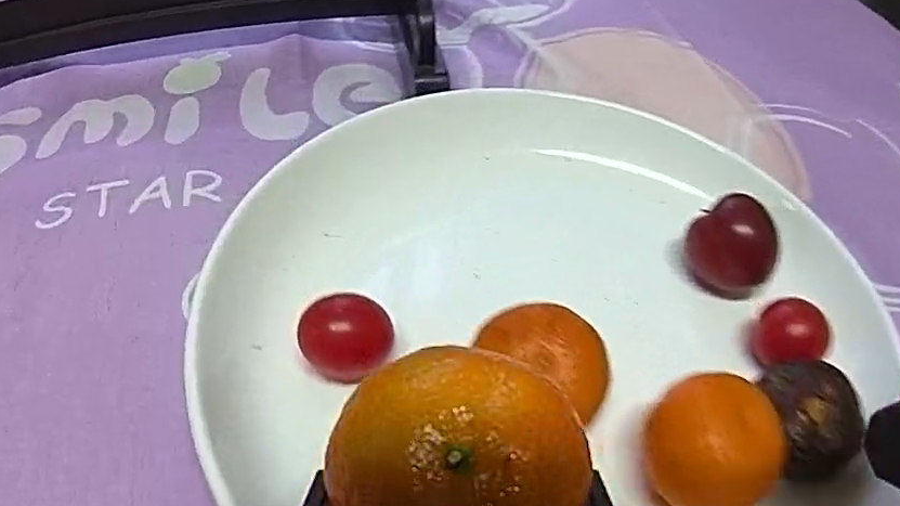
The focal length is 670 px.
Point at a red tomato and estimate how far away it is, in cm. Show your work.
Location: (341, 329)
Edges: (313, 366), (376, 303)
Span in pixels = √((376 - 313)² + (366 - 303)²) = 89 px
Real span ≈ 2.8 cm
Depth = focal length × real span / span in pixels = 670 × 2.8 / 89 = 21.1 cm
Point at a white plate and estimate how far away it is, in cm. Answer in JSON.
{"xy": [450, 207], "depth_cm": 26.7}
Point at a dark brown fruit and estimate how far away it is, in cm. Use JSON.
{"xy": [817, 402], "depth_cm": 19.8}
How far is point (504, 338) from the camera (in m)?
0.193
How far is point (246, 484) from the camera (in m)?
0.170
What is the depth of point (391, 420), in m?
0.098
